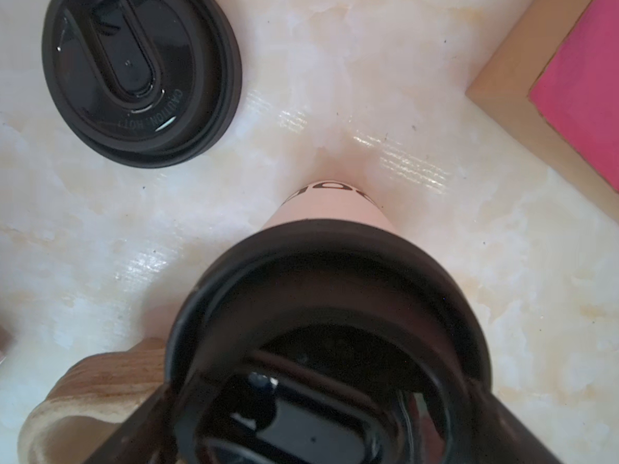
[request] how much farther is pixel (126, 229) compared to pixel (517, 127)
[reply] 4.8 centimetres.
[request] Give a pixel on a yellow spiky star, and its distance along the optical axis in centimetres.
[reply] No yellow spiky star in view.
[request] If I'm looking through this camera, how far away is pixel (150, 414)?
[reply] 8.4 centimetres.
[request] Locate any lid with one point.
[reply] (327, 237)
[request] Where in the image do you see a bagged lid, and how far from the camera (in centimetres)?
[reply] Not in frame.
